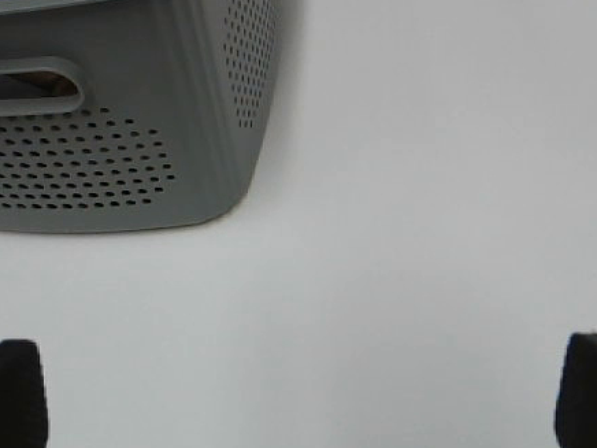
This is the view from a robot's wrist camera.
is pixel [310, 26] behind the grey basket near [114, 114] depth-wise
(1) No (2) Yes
2
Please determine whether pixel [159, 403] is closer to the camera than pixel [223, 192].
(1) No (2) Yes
2
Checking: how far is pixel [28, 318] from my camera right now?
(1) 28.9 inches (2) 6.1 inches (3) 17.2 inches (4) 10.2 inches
3
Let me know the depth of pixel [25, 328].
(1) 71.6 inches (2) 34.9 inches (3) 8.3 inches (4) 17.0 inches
4
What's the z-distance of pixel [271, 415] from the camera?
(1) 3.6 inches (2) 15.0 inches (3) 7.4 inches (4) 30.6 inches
2
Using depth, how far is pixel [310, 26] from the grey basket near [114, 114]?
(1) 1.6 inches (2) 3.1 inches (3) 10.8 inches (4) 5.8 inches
3
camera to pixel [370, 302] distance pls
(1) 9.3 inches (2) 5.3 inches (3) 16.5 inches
3
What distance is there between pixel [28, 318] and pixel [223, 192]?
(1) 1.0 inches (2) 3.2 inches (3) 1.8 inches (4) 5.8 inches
4
